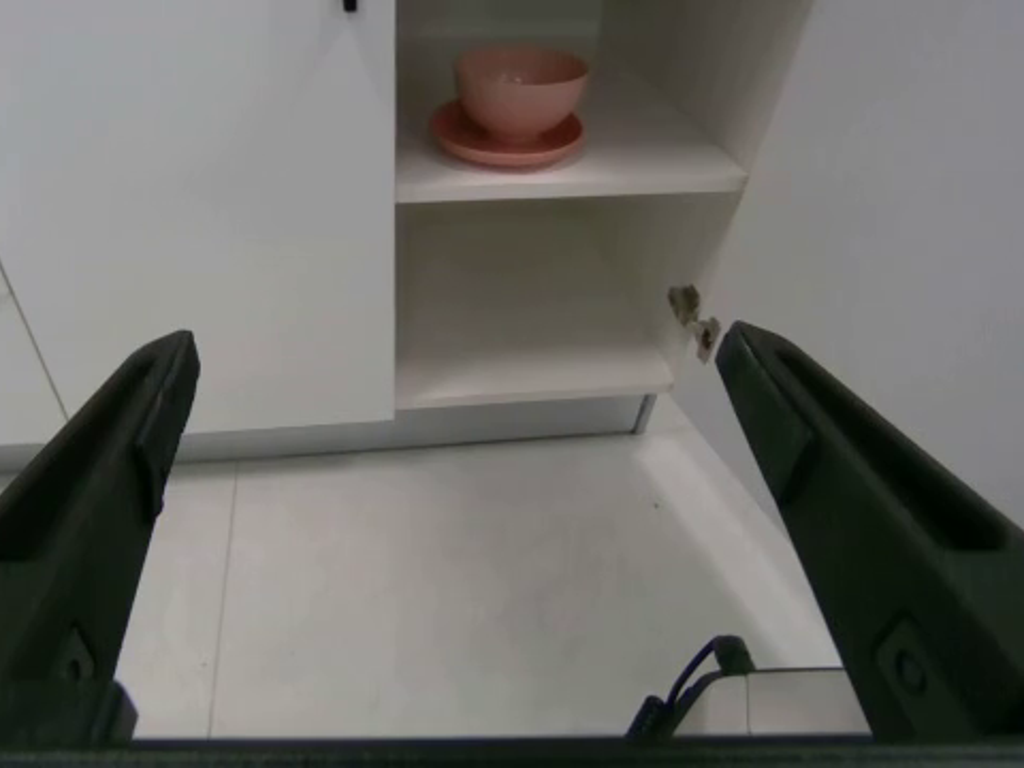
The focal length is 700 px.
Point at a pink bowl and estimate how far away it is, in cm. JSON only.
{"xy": [540, 97], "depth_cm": 71.3}
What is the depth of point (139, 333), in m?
0.74
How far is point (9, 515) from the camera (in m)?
0.08
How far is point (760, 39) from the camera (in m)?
0.69
